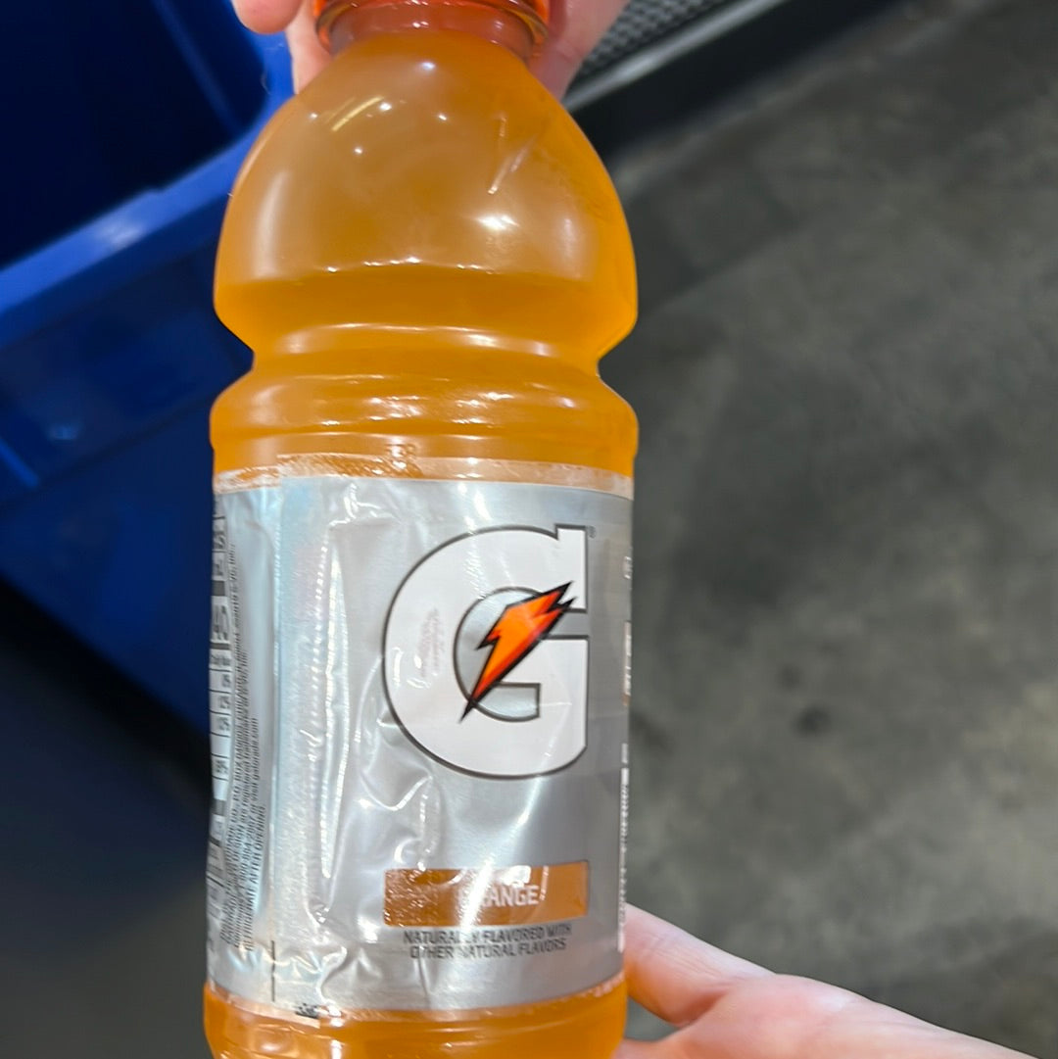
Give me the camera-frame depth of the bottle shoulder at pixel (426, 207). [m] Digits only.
0.297
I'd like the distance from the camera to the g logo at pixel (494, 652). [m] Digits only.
0.283
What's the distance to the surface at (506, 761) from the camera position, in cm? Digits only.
28.4
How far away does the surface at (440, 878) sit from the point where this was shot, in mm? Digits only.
281
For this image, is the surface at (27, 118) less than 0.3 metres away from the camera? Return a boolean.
False
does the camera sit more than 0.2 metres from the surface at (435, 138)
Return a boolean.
True
